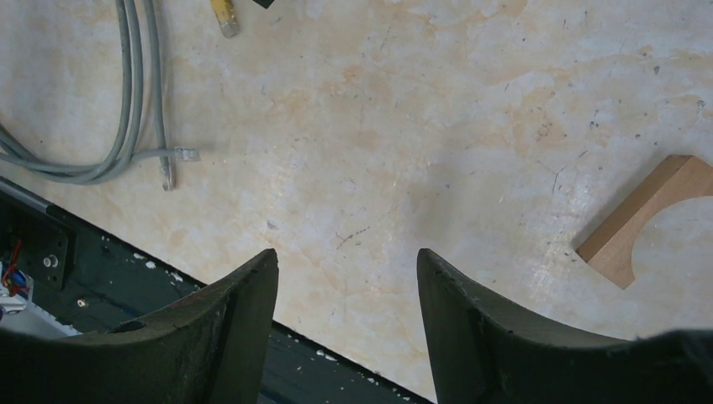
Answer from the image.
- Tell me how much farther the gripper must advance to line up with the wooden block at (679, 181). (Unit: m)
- 0.05 meters.
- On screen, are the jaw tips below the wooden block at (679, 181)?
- Yes.
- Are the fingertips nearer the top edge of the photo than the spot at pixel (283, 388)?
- Yes.
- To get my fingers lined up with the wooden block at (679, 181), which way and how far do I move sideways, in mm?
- Roughly 172 millimeters to the right.
